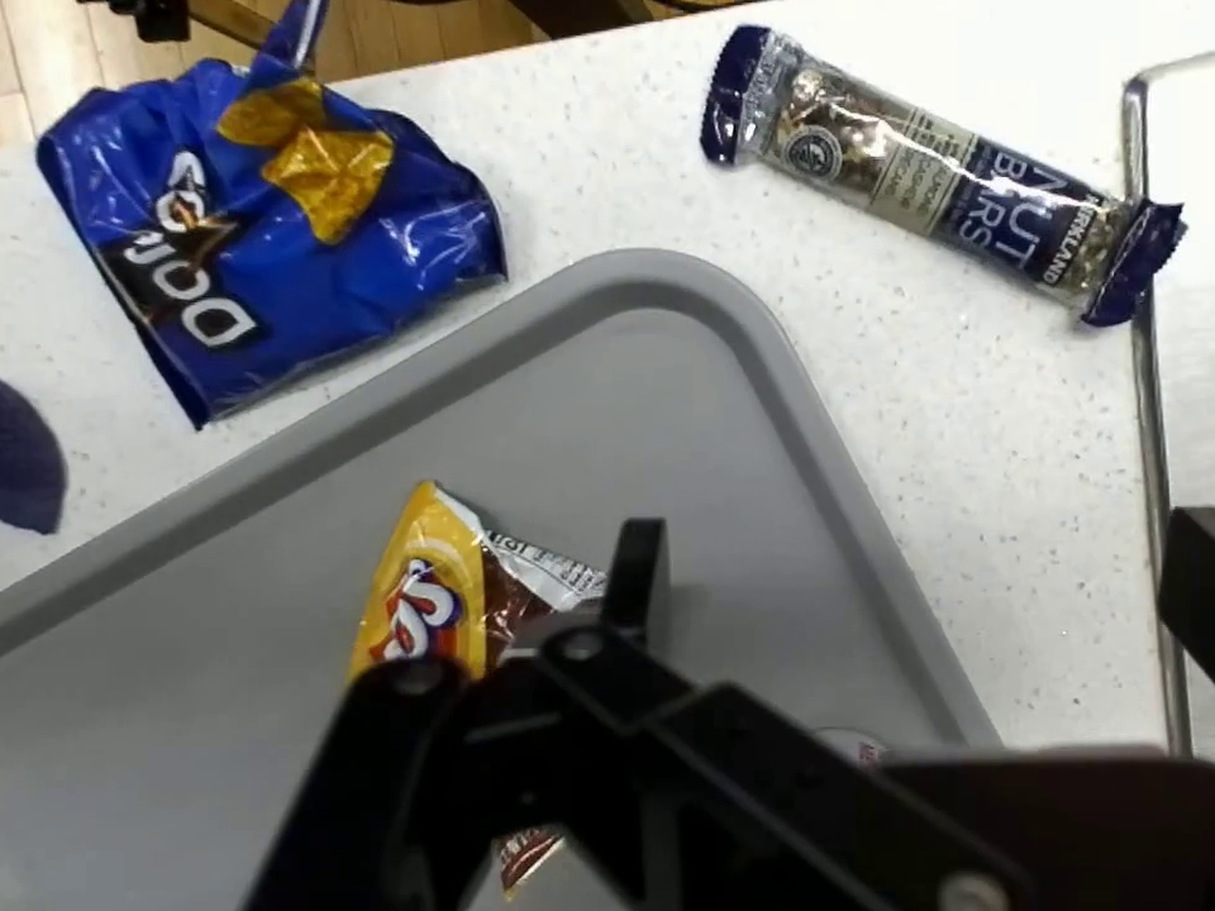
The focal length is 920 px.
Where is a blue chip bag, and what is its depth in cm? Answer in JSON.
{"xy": [277, 229], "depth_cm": 29.1}
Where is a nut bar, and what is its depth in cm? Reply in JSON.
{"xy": [924, 171], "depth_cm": 29.7}
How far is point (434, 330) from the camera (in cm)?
34.3
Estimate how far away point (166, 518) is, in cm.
34.5
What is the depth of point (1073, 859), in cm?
8.0
